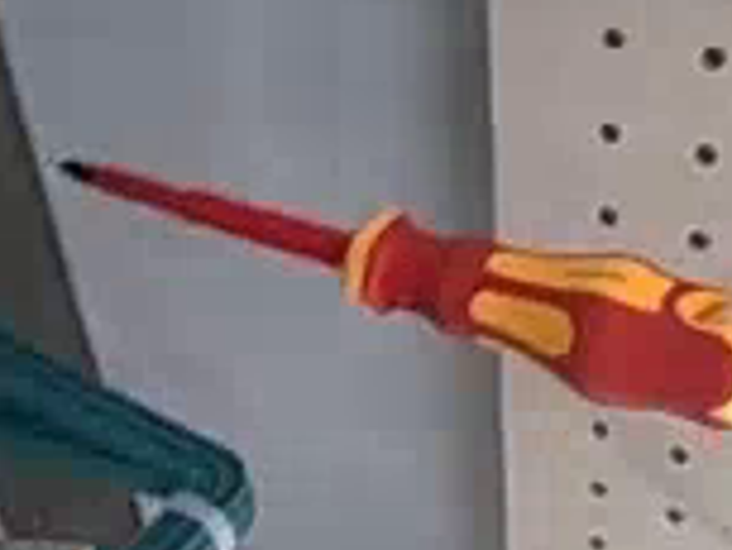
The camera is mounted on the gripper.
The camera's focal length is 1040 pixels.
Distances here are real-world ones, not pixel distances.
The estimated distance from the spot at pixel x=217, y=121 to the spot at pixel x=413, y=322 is 110 millimeters.
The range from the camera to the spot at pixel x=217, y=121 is 426 millimeters.
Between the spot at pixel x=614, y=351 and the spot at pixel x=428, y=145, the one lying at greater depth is the spot at pixel x=428, y=145.
